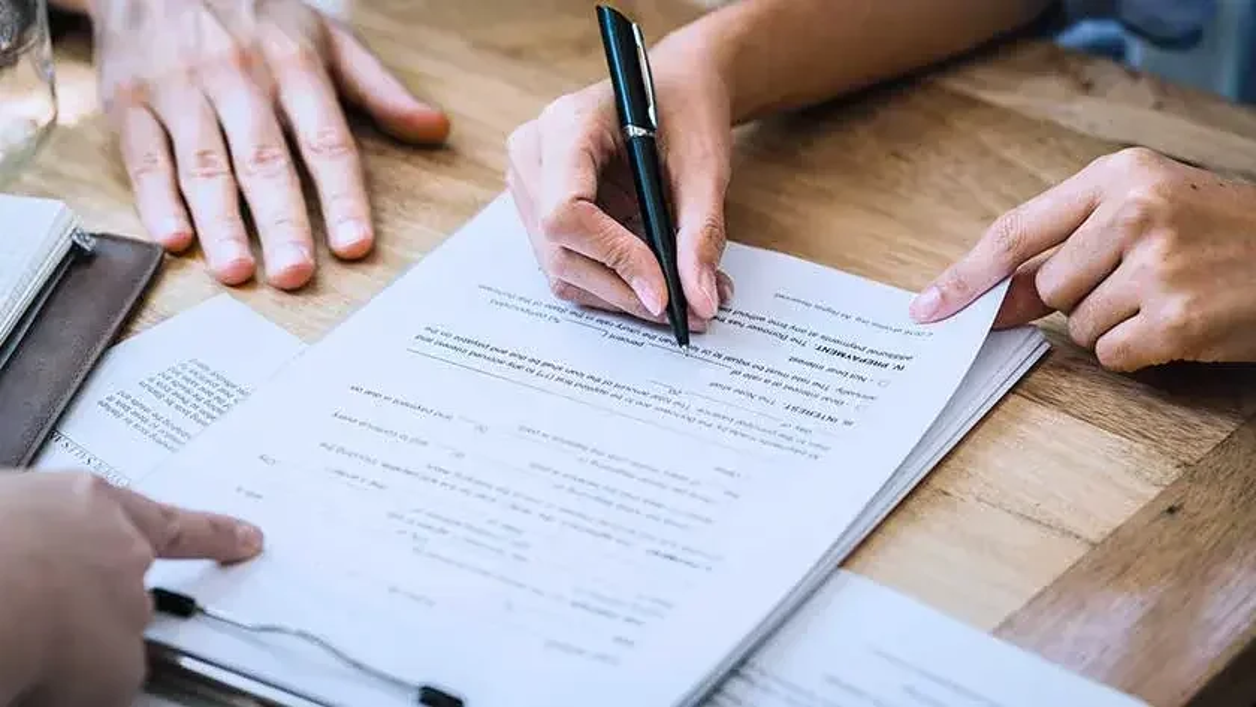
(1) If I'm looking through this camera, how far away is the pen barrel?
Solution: 855 mm
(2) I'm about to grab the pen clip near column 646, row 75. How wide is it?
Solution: 5 mm
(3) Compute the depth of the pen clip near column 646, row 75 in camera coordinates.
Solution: 892 mm
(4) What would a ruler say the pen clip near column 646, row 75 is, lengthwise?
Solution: 47 mm
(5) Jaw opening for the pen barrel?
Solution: 11 mm
